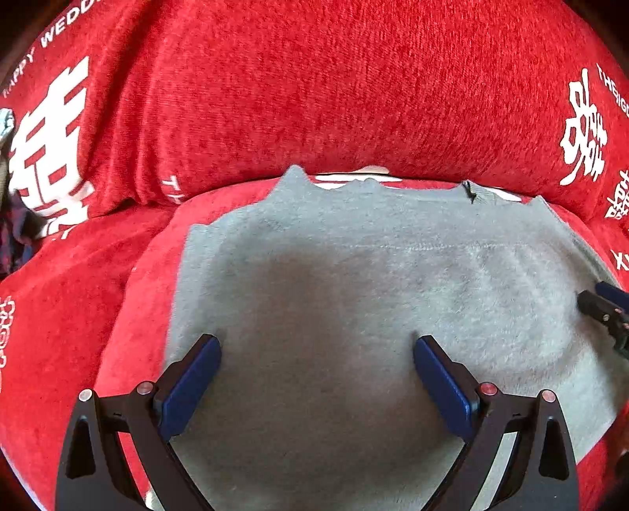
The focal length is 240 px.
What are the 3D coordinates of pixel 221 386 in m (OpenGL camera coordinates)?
(-0.047, -0.058, -0.102)

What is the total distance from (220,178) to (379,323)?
229mm

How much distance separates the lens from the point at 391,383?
9.9 centimetres

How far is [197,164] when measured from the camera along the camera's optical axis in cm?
22.6

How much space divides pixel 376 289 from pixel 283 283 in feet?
0.176

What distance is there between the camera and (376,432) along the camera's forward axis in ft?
0.281

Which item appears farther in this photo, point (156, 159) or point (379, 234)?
point (156, 159)

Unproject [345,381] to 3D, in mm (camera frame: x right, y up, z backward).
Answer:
(13, -51, -101)

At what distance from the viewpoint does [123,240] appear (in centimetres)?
23.0

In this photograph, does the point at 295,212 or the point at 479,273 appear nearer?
the point at 479,273

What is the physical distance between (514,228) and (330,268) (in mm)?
190

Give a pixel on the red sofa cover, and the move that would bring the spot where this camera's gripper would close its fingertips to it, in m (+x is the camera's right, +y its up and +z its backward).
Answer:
(334, 87), offset (0.015, 0.186, -0.031)

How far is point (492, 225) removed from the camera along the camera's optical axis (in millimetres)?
180

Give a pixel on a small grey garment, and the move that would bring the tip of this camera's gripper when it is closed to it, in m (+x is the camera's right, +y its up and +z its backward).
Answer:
(354,283), offset (0.022, 0.026, -0.008)

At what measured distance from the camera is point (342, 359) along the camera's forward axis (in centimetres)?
10.9

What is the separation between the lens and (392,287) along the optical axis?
136 millimetres

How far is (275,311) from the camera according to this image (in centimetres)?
12.7

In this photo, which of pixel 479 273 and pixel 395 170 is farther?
pixel 395 170

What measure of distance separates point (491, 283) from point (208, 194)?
0.294 m
